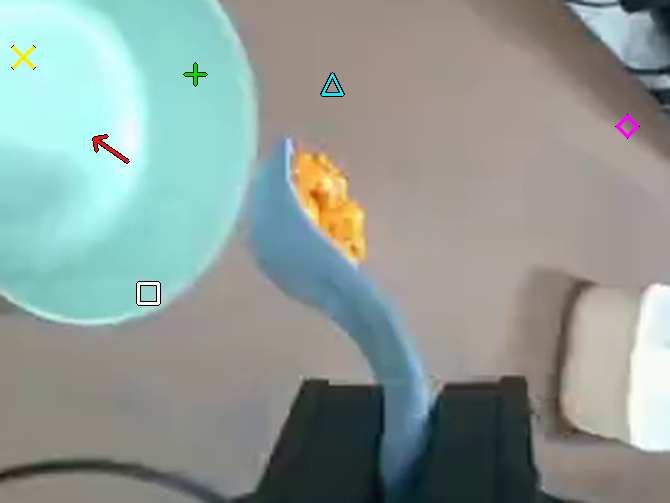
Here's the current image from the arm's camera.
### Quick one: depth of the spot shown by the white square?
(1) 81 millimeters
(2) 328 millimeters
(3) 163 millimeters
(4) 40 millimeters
2

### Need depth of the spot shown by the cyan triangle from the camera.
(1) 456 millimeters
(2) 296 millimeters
1

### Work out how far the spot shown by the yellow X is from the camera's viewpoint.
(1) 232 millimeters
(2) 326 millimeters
2

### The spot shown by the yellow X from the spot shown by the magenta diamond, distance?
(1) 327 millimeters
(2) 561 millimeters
2

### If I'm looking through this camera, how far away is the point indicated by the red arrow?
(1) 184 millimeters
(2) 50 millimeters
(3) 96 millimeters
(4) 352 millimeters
4

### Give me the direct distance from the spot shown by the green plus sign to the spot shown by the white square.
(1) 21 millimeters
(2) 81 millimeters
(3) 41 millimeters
2

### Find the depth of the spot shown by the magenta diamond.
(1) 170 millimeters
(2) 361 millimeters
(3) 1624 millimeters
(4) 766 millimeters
4

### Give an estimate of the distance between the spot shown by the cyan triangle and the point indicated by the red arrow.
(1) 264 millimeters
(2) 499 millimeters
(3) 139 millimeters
3

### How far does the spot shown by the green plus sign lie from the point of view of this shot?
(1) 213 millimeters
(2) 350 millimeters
2

